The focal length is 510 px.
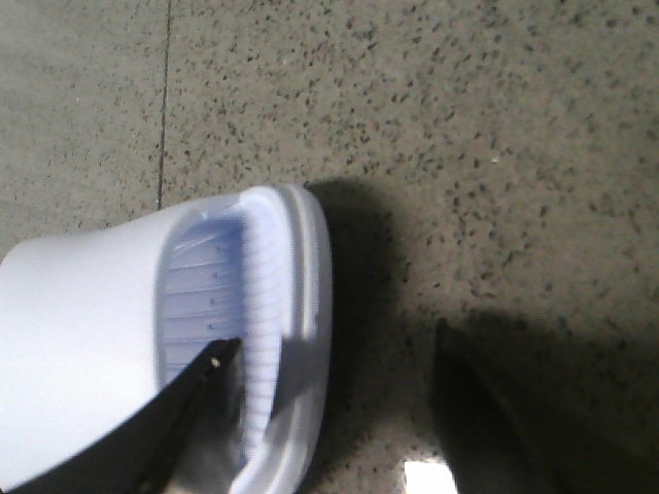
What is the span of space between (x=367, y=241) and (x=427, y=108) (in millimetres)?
44

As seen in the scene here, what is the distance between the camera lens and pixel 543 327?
0.119 meters

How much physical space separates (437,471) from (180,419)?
7.6cm

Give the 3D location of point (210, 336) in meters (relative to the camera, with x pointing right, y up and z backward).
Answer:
(-0.034, -0.030, -0.149)

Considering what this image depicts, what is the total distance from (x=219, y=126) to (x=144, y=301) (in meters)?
0.098

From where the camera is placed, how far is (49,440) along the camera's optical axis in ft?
0.517

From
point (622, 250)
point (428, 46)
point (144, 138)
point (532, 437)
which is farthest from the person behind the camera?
point (144, 138)

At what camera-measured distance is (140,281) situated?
0.483 ft

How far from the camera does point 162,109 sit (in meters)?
0.250

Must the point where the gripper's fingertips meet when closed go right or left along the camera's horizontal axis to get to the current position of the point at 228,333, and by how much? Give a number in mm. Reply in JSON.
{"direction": "left", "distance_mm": 32}

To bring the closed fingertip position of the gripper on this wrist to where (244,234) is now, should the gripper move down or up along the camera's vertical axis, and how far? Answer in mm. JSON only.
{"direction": "up", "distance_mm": 32}

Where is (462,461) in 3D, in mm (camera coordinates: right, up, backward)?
(26, -43, -96)

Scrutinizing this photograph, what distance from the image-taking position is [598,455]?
0.221 ft

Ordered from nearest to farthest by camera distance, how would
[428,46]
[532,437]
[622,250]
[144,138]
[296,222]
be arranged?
[532,437], [622,250], [296,222], [428,46], [144,138]

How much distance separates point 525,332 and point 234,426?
0.070m

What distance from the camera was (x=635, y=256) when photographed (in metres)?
0.110

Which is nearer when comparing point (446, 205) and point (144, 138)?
point (446, 205)

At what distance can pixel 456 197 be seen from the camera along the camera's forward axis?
5.52 inches

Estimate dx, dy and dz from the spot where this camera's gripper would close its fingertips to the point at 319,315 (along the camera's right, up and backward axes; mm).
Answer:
(-5, 12, -10)

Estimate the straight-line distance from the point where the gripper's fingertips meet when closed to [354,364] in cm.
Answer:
3.5

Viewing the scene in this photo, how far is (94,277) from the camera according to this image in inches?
6.16

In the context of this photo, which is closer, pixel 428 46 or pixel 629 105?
pixel 629 105

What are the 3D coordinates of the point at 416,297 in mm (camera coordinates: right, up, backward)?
(25, -18, -142)

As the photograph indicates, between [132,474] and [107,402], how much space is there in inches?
3.61

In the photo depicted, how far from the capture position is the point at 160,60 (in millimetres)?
261

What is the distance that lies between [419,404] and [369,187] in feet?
0.217
